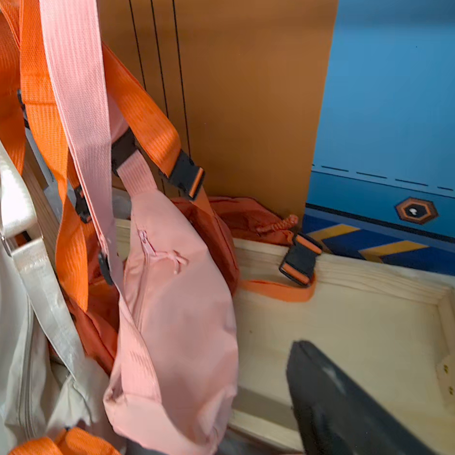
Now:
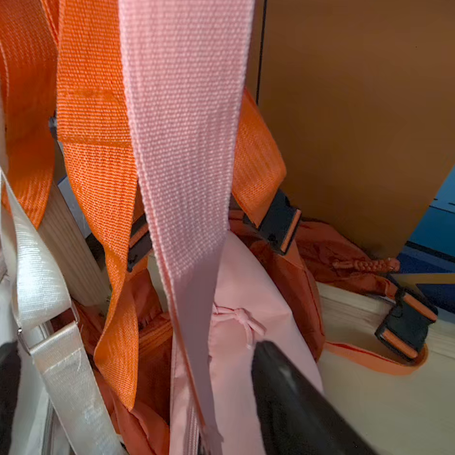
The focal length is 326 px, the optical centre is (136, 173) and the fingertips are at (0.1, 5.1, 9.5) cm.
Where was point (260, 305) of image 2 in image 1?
[185, 246]
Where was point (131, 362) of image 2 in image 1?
[83, 273]
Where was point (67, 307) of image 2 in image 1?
[34, 222]
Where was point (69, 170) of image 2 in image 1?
[30, 124]
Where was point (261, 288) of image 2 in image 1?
[184, 232]
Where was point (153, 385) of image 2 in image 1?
[108, 310]
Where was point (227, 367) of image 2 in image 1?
[159, 291]
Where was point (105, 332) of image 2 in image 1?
[61, 245]
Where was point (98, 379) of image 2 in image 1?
[60, 287]
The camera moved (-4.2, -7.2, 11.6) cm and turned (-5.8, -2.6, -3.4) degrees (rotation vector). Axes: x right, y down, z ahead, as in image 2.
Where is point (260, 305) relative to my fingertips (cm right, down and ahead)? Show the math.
In image 1: (185, 246)
Lens distortion: small
Corrected for the turn = (185, 246) rotated by (5.8, 2.6, 3.4) degrees = (196, 216)
Disparity in y = 216 - 305 = -89 px
Pixels from centre = 216 - 173 = 43 px
Depth = (focal length * move down - pixels from centre * move ahead) / disparity = (326 * (-7.2) - 43 * 11.6) / (-89) = (-2347.2 - 498.8) / (-89) = -2846 / (-89) = 32.0 cm
Right of the camera: about 12.2 cm
Down from the camera: about 12.1 cm
Offset = (right, down, depth) - fingertips = (12.2, 12.1, 32.0) - (0.1, 5.1, 9.5) = (12.1, 7.0, 22.5) cm
Is that point where the fingertips would close? no
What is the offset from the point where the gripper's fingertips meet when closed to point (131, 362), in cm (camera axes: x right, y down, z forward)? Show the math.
In image 1: (83, 273)
Lens distortion: small
Corrected for the turn = (83, 273) rotated by (5.8, 2.6, 3.4) degrees = (95, 235)
Disparity in y = 235 - 362 = -127 px
Pixels from centre = 235 - 173 = 62 px
Depth = (focal length * move down - pixels from centre * move ahead) / disparity = (326 * (-7.2) - 62 * 11.6) / (-127) = (-2347.2 - 719.2) / (-127) = -3066.4 / (-127) = 24.1 cm
Right of the camera: about -0.4 cm
Down from the camera: about 13.0 cm
Offset = (right, down, depth) - fingertips = (-0.4, 13.0, 24.1) - (0.1, 5.1, 9.5) = (-0.5, 7.9, 14.6) cm
Is that point where the fingertips would close? no
